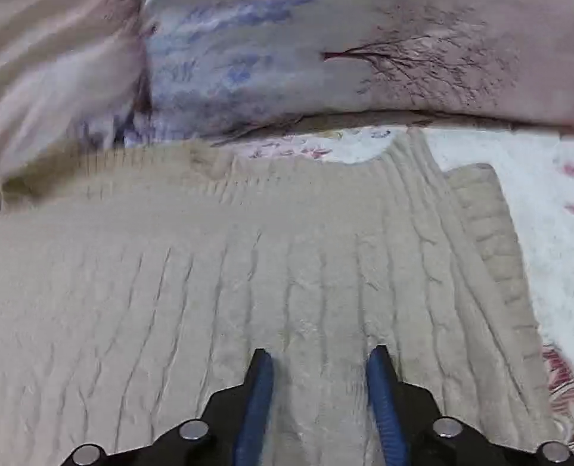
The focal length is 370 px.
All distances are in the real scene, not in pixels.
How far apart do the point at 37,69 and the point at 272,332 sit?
277mm

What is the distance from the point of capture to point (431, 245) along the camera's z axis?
140mm

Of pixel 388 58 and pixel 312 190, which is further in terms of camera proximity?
pixel 388 58

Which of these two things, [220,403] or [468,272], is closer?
[220,403]

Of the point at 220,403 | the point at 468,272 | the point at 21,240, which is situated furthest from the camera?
the point at 21,240

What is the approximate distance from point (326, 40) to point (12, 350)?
0.252 m

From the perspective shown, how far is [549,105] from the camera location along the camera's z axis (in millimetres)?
211

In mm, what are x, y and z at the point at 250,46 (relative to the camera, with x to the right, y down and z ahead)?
(-27, -125, 223)

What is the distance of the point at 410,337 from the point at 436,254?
0.039 m

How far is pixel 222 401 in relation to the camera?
0.086 meters

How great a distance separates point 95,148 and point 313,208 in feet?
0.636

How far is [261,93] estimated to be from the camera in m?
0.242

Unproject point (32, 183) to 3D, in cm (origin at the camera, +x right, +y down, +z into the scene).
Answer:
(-21.3, -4.7, 25.1)

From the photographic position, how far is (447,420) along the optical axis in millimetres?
70

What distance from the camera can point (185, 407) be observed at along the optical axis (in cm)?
10.9

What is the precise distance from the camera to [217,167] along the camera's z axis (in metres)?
0.225

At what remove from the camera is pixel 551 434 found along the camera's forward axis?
0.255 feet

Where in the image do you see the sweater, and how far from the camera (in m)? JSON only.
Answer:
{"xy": [205, 286], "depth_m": 0.149}
